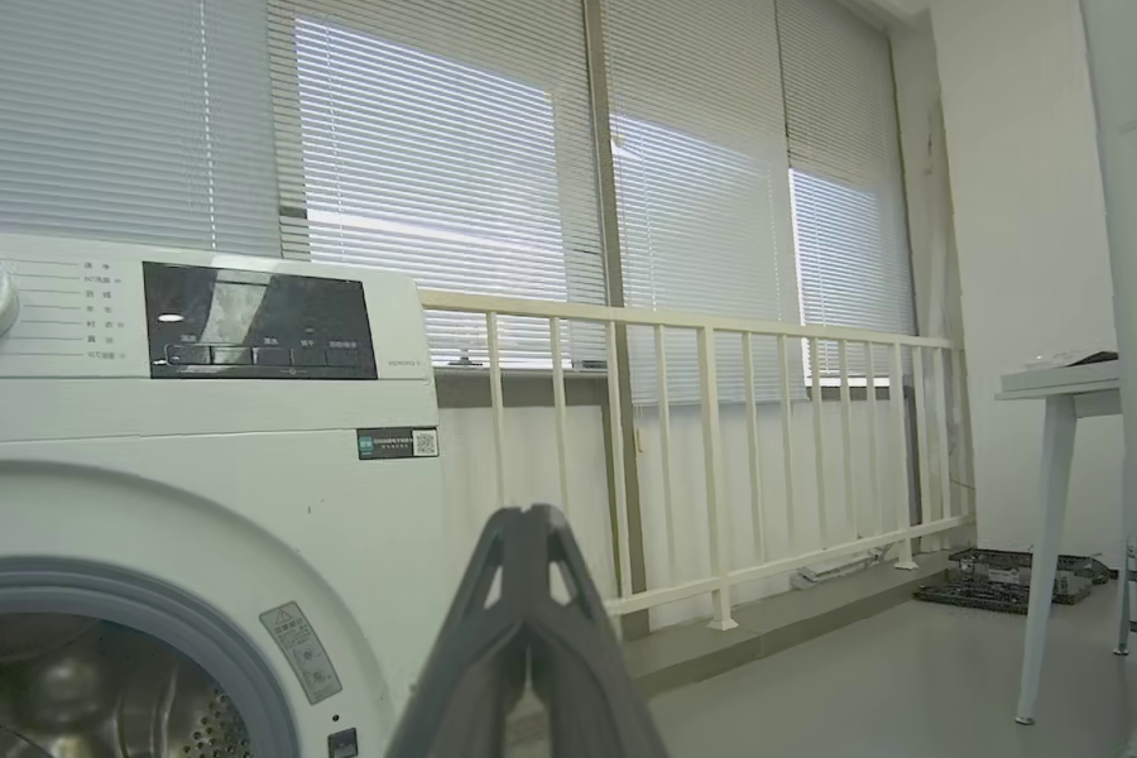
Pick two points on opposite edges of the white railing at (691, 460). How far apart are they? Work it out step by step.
True span ~ 77.5 cm
Edges: (680, 601), (704, 315)
Span in pixels = sqrt((704 - 680)**2 + (601 - 315)**2) = 287 px
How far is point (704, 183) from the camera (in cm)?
201.7
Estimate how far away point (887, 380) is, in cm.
224.3
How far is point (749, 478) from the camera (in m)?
1.840
